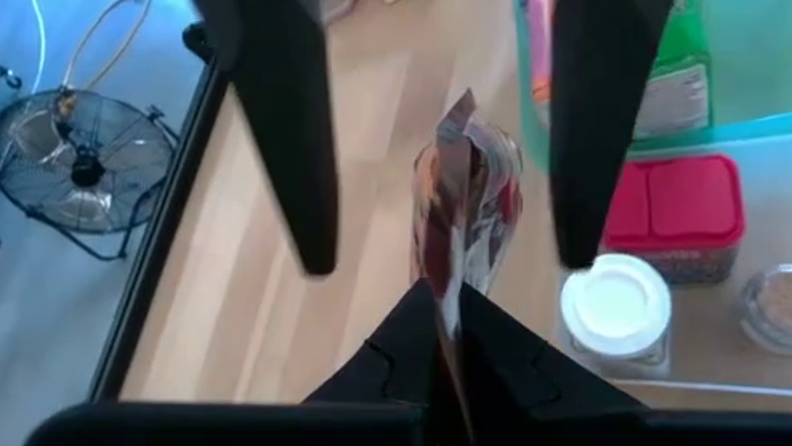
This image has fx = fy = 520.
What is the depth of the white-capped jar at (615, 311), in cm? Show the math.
True size ≈ 4.9 cm
Opposite edges: (609, 363), (622, 253)
Size in the image = √((622 − 609)² + (363 − 253)²) = 111 px
Distance from the camera = focal length × true size ÷ size in the image = 520 × 4.9 ÷ 111 = 23.0 cm
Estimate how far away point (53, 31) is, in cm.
303.3
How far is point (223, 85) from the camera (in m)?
0.605
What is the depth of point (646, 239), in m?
0.256
